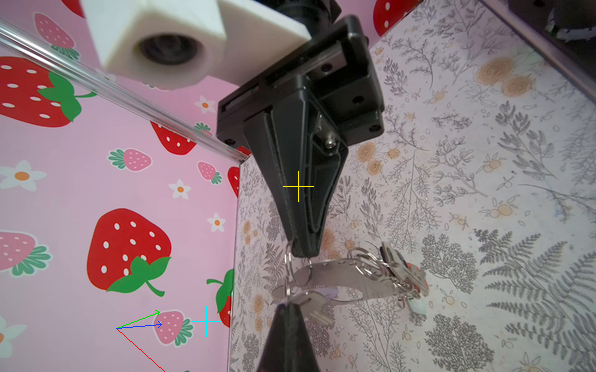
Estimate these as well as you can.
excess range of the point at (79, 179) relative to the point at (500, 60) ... 0.182 m
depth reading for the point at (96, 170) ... 0.512 m
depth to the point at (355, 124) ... 0.140 m
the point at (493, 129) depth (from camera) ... 0.284 m
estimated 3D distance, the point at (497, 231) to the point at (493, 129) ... 0.132 m
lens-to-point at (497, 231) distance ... 0.251 m
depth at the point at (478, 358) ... 0.232 m
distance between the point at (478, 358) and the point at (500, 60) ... 0.371 m
